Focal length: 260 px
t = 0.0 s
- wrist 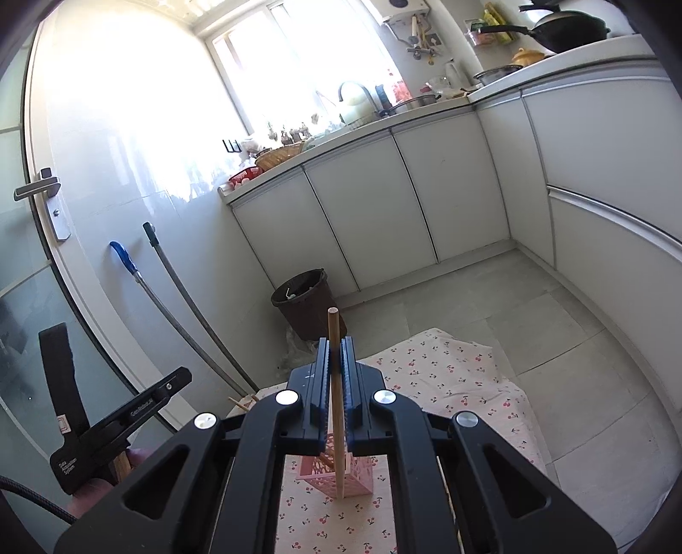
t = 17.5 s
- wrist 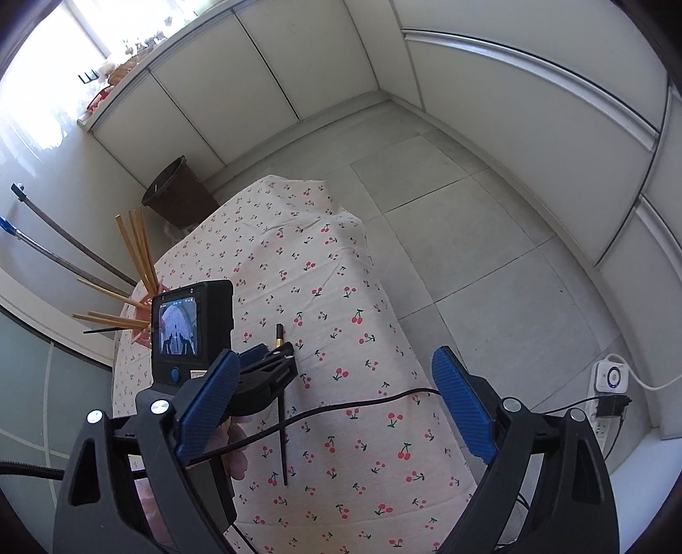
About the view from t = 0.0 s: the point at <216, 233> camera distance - 1.010 m.
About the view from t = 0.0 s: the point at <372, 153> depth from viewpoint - 0.981 m.
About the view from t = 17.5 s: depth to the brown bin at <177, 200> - 0.852 m.
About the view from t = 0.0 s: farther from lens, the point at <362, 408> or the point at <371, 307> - The point at <371, 307>.
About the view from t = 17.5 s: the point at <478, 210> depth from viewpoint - 0.589 m.
